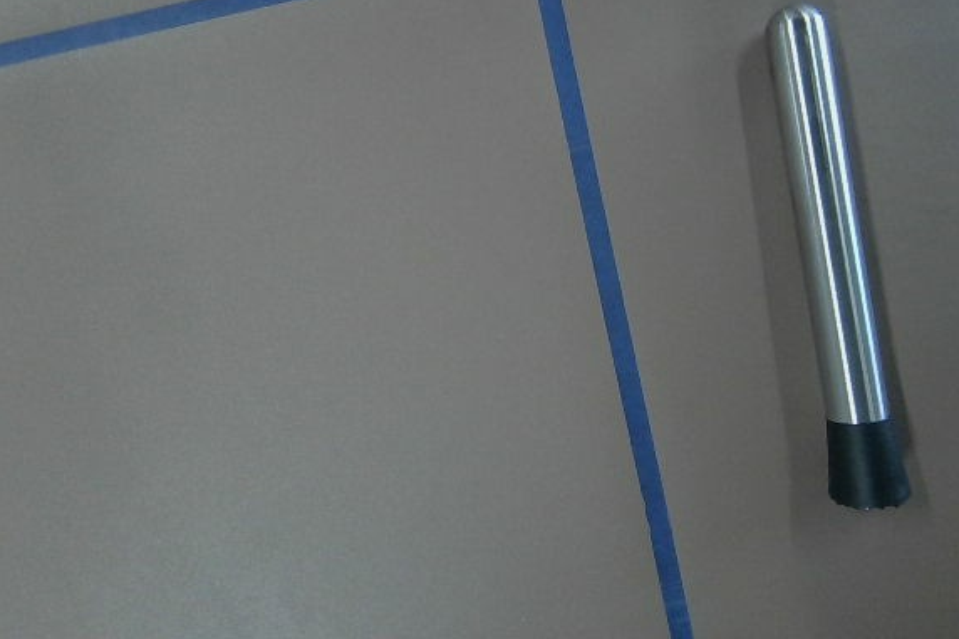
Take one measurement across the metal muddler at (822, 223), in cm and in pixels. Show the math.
Actual size ≈ 21.0 cm
Endpoints: (785, 10), (872, 507)
Apparent size = √((872 - 785)² + (507 - 10)²) = 505 px
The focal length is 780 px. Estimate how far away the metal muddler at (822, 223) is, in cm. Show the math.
Depth = focal length · actual size / apparent size = 780 · 21.0 / 505 = 32.4 cm
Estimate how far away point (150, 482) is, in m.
0.35
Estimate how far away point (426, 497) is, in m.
0.35
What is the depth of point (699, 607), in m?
0.35
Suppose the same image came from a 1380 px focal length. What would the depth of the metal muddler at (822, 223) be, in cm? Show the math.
Depth = focal length · actual size / apparent size = 1380 · 21.0 / 505 = 57.4 cm
